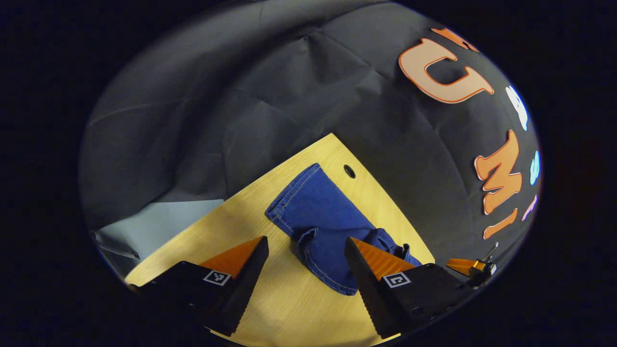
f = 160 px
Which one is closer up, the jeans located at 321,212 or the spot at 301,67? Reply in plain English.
Of the jeans located at 321,212 and the spot at 301,67, nearest the camera position is the jeans located at 321,212.
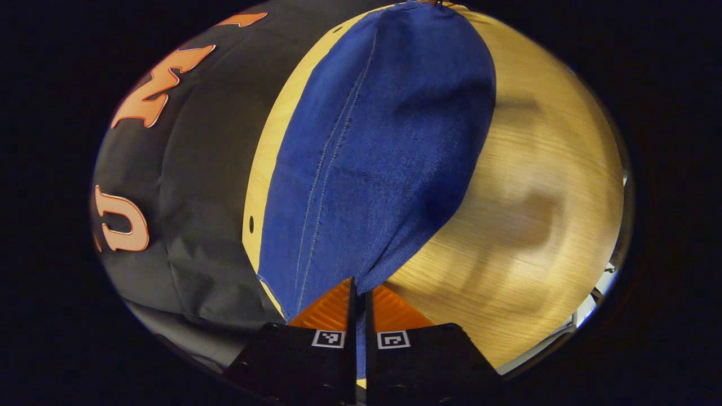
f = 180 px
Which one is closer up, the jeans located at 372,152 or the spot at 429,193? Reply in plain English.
Of the jeans located at 372,152 and the spot at 429,193, nearest the camera position is the spot at 429,193.
